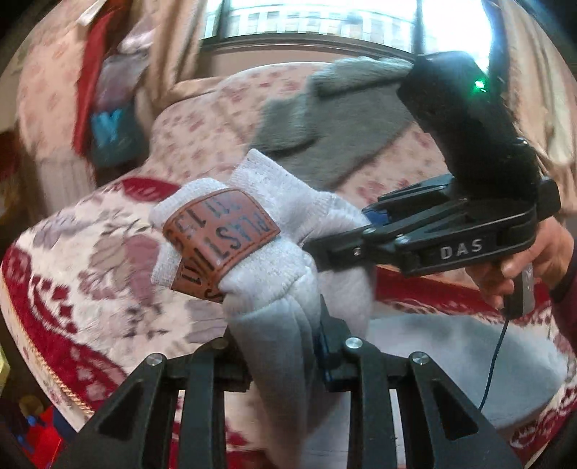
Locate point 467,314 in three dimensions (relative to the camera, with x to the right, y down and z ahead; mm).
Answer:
(413, 164, 361)

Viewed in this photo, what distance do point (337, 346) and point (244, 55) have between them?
1029 millimetres

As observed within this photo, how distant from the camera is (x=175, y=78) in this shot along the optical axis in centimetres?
53.3

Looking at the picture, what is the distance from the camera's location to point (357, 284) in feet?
0.419

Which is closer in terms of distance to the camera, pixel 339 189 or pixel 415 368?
pixel 415 368

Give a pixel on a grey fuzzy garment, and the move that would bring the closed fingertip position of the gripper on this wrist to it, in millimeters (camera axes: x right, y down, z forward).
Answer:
(324, 122), offset (88, -312, 324)

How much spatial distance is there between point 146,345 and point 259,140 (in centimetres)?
45.5

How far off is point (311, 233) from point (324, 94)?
18.22 inches

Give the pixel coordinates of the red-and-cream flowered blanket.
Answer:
[90,274]

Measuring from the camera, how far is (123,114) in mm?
510

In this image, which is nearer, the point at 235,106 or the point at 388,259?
the point at 388,259

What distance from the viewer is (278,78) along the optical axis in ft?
1.569

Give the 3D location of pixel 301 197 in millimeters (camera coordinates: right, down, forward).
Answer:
(9, -28, 135)

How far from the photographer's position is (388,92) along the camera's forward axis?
41.3 cm

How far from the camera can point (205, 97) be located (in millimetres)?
553

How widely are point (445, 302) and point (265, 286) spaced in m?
0.513

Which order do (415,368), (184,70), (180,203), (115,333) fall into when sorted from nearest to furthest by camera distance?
(415,368) < (180,203) < (115,333) < (184,70)

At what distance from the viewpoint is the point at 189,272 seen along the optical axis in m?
0.089

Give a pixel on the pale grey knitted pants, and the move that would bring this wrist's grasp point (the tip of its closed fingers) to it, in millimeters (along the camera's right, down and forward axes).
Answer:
(273, 260), offset (-5, -28, -41)

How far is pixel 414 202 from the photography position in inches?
5.40
